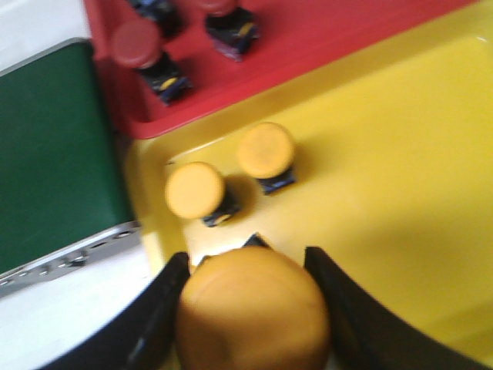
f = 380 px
> Which of the yellow-capped btn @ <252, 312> or the yellow button @ <266, 150> could a straight wire from the camera reach only using the longer length?
The yellow button.
> If the camera's view of one object were obstructed by the other after lining them up, which would be getting obstructed, the yellow button @ <266, 150> or the yellow-capped btn?
The yellow button.
